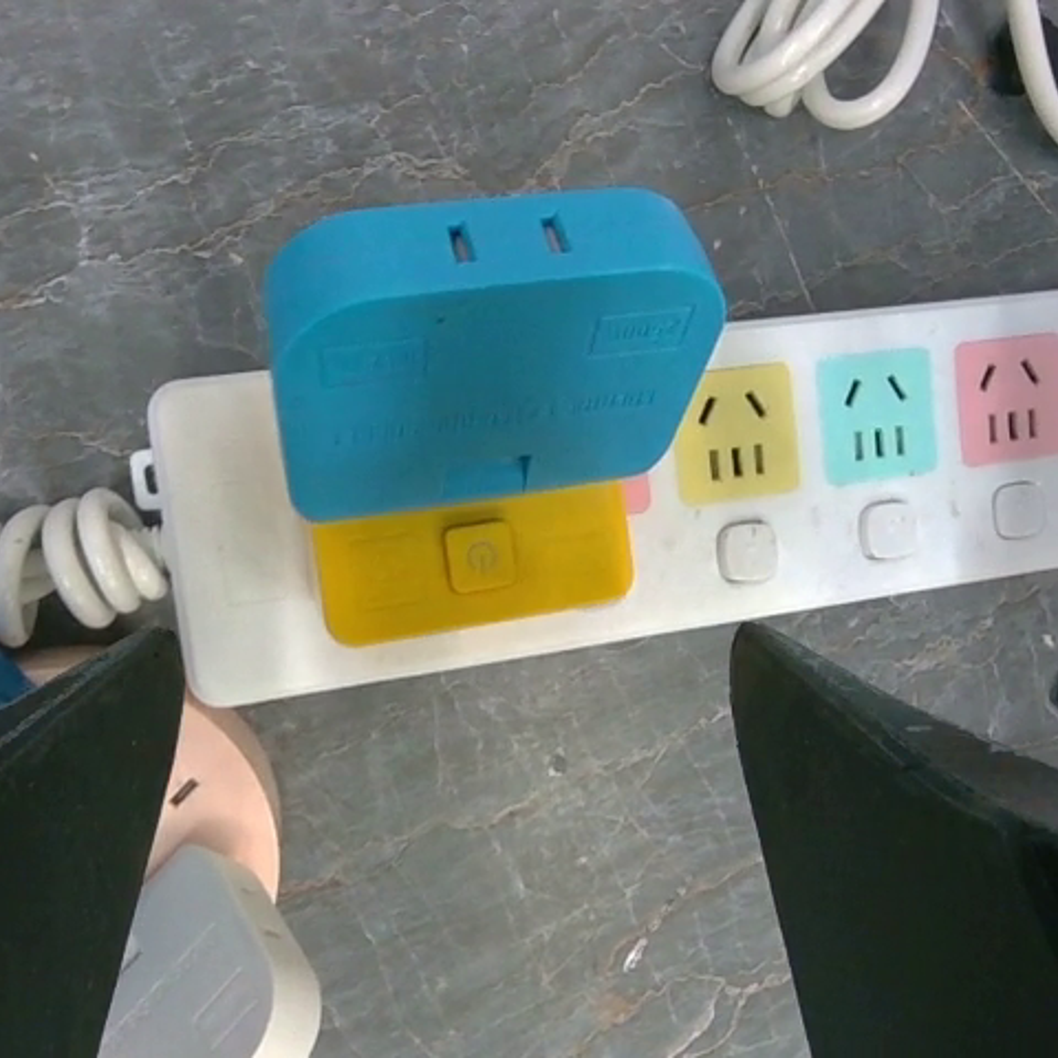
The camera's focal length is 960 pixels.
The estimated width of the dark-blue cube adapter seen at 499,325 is 6.3 cm.
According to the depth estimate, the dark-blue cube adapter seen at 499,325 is 12.6 cm from the camera.
